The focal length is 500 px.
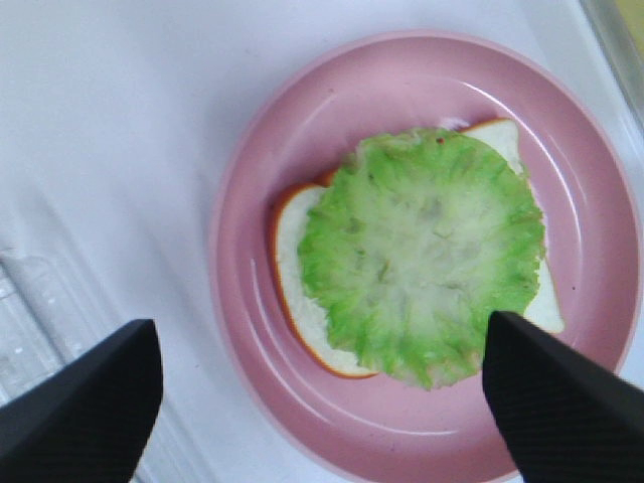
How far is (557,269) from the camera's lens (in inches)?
10.41

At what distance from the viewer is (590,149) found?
9.63 inches

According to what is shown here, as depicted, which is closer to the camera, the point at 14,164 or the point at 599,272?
the point at 14,164

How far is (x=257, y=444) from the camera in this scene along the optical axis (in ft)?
0.790

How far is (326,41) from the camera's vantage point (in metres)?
0.247

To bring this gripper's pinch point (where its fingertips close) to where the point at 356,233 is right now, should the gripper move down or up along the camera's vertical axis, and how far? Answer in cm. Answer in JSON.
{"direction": "up", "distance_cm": 2.5}

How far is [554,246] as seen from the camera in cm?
26.4

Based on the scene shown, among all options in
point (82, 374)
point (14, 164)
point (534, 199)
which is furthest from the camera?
point (534, 199)

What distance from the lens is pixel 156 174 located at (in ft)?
0.755

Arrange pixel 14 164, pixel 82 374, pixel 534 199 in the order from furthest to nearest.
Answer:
pixel 534 199 → pixel 14 164 → pixel 82 374

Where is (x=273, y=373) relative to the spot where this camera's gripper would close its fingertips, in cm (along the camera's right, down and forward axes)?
(-2.1, 3.8, 10.5)

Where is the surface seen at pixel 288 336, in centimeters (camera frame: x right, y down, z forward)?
(-1.5, 5.5, 23.5)

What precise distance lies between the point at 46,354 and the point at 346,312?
0.439 feet

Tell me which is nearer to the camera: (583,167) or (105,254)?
(105,254)

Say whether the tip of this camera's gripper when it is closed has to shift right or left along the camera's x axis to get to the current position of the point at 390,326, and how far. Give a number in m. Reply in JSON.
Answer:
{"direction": "right", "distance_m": 0.032}

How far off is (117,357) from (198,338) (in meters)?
0.143

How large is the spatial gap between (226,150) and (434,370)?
5.56 inches

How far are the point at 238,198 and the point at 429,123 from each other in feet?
0.339

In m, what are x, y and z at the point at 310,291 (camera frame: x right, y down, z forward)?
(-0.004, 0.032, 0.218)

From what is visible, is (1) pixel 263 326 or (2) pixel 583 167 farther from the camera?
(2) pixel 583 167

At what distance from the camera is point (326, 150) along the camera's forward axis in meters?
0.241

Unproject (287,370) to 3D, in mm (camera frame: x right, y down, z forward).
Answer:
(-15, 71, 233)

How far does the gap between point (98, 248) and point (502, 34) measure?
0.760 feet

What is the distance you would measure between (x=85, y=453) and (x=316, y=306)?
142mm

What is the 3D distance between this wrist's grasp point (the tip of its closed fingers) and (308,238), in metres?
0.101

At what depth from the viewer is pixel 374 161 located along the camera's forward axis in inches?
8.63

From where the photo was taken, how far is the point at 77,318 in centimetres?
22.4
